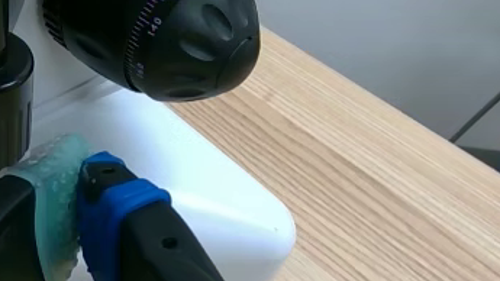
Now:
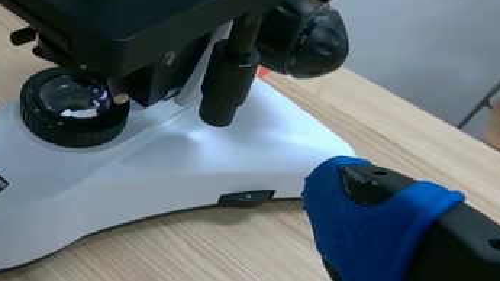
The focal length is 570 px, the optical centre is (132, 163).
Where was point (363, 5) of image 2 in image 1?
out of view
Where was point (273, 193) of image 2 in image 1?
out of view
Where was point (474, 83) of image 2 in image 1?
[496, 68]
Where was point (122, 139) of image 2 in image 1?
out of view
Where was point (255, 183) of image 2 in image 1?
hidden
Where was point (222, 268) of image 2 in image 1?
out of view
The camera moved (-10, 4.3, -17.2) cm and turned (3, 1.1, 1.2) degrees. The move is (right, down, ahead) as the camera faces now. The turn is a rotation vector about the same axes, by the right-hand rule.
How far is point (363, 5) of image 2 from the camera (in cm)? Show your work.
In image 1: out of view, so can't triangulate
Estimated depth ≈ 131.6 cm
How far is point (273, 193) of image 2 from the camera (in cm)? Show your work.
In image 1: out of view, so can't triangulate
Estimated depth ≈ 40.4 cm
